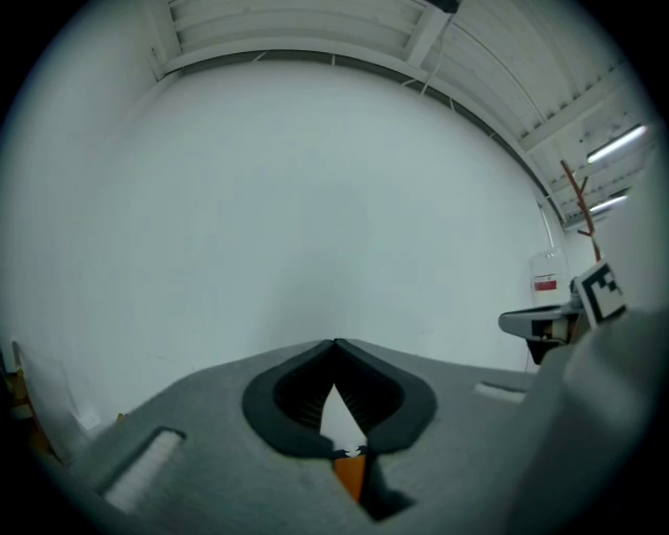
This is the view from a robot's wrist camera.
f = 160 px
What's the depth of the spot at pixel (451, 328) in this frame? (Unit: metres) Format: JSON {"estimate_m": 0.450}
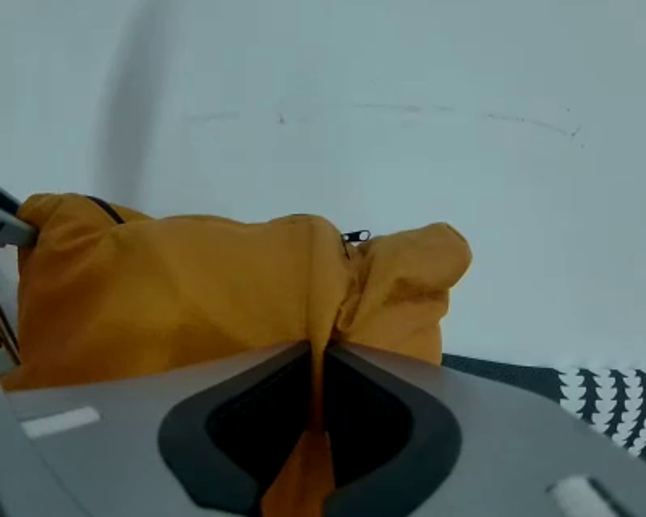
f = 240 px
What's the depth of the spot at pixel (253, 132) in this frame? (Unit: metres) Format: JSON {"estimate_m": 0.281}
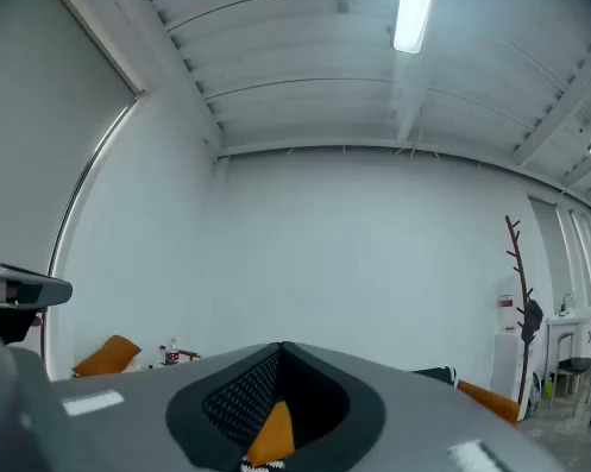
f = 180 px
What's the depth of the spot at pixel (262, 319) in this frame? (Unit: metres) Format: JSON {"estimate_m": 1.293}
